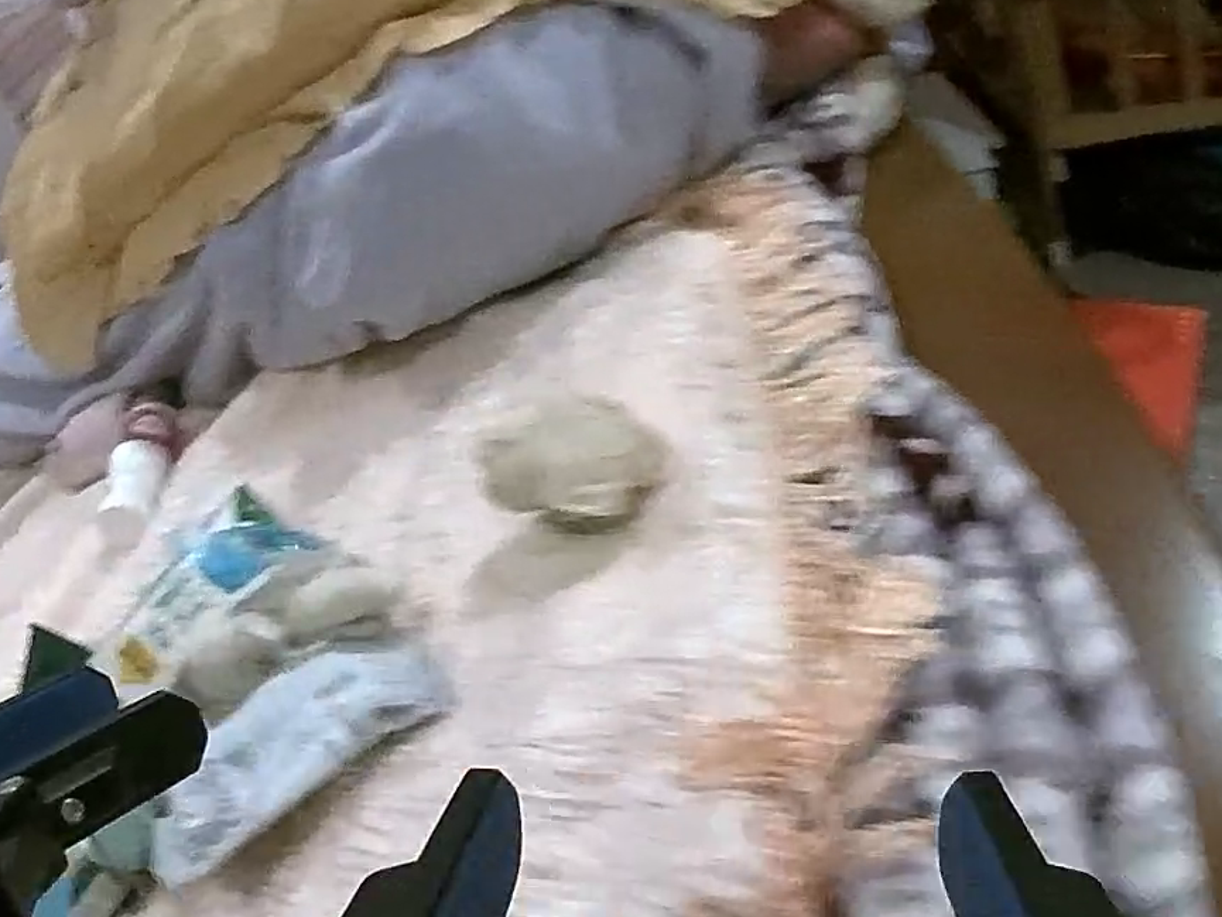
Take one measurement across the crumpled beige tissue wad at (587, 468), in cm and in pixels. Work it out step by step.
True size: about 6.1 cm
Opposite edges: (494, 426), (650, 496)
Size in the image = sqrt((650 - 494)^2 + (496 - 426)^2) = 171 px
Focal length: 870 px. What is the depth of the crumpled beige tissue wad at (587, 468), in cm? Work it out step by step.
Depth = focal length * true size / size in the image = 870 * 6.1 / 171 = 31.0 cm
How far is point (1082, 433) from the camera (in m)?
0.267
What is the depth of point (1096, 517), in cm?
24.3
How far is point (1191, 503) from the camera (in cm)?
23.4
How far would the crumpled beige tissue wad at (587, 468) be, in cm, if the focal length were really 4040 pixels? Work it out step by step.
Depth = focal length * true size / size in the image = 4040 * 6.1 / 171 = 144.1 cm
